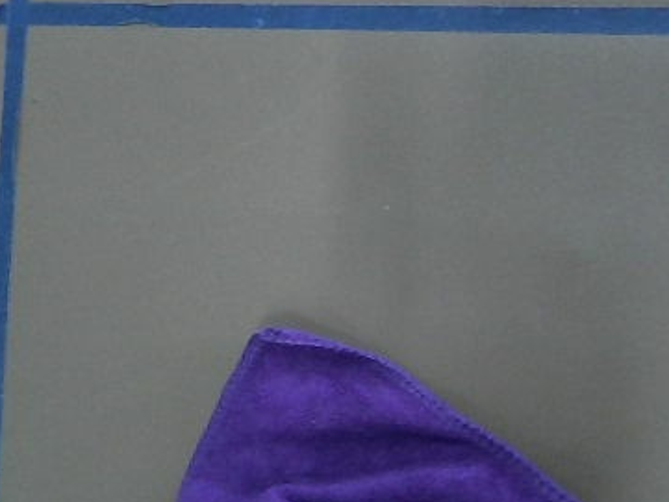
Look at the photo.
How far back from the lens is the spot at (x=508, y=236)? The camera is 32.8 cm from the spot at (x=508, y=236).
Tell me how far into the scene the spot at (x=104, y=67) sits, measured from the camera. That's 38.3 cm.
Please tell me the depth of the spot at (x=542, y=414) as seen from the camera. Maybe 32.2 cm.
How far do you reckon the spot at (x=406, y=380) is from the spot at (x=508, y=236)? 6.9 cm or so.
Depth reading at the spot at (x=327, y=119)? 35.3 cm or so.
